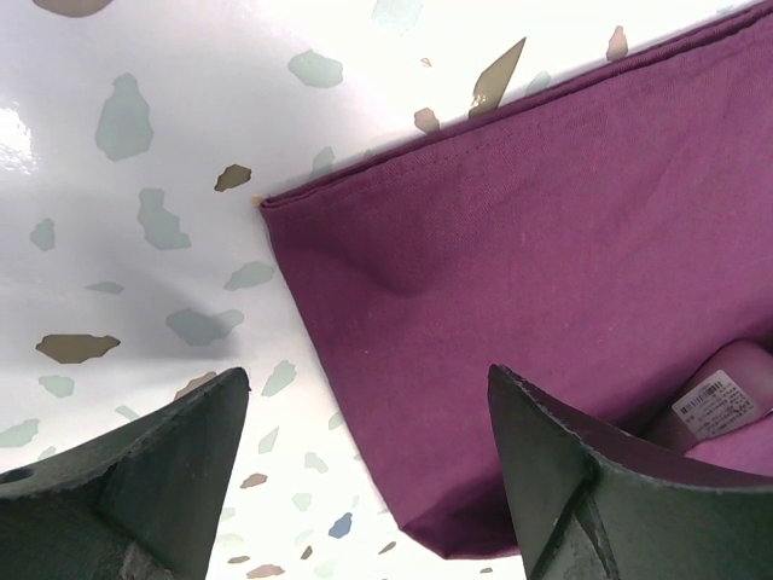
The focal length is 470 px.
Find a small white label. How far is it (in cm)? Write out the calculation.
Position in the image: (718, 407)
Endpoints: (691, 429), (741, 390)
Size in the image = √((741 - 691)² + (429 - 390)²) = 63 px
Actual size ≈ 3.8 cm
Depth = focal length · actual size / size in the image = 470 · 3.8 / 63 = 28.3 cm
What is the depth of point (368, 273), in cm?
15.6
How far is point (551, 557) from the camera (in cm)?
9.4
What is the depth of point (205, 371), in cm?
15.6
